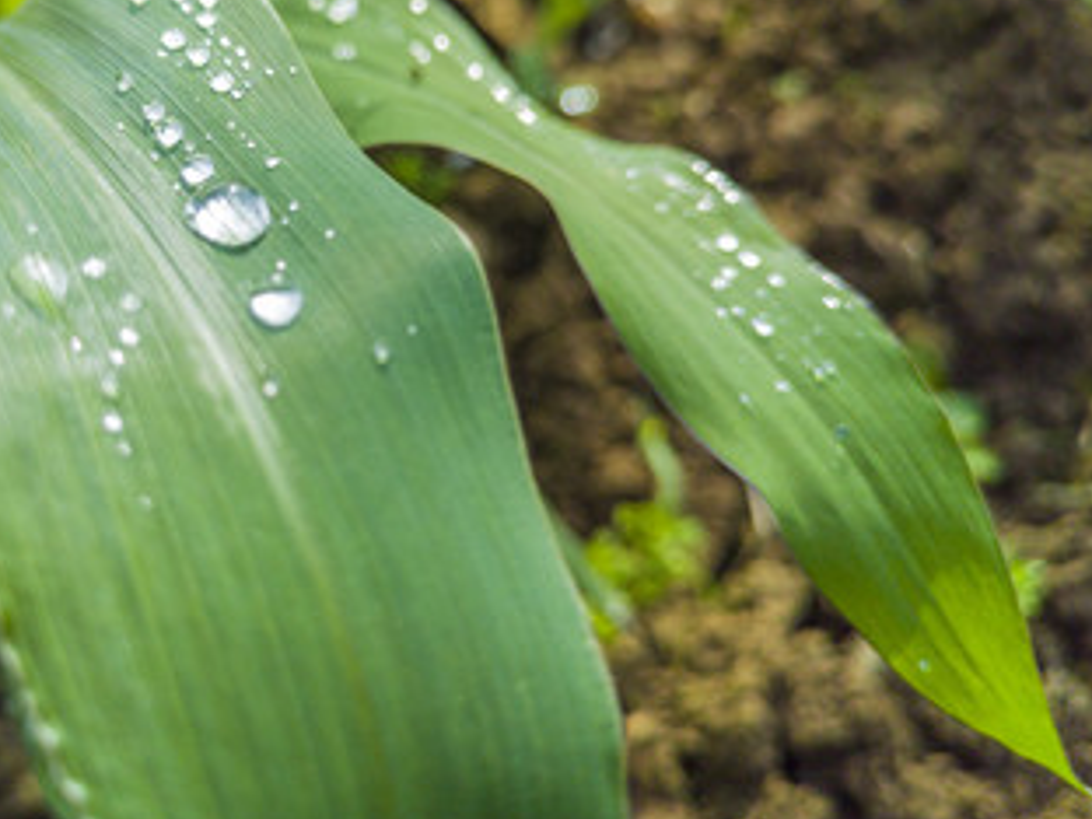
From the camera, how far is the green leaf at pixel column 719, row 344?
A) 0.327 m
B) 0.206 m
A
